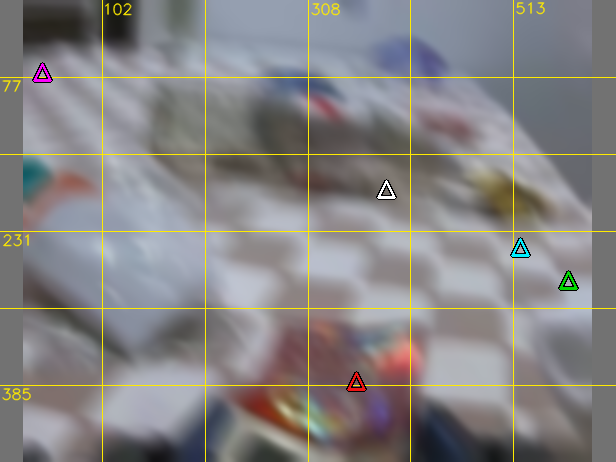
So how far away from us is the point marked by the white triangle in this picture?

40.0 cm

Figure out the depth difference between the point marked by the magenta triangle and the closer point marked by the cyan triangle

37.7 cm

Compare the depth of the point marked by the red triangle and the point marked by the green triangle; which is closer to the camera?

the point marked by the red triangle

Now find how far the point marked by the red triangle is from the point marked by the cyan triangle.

24.0 cm

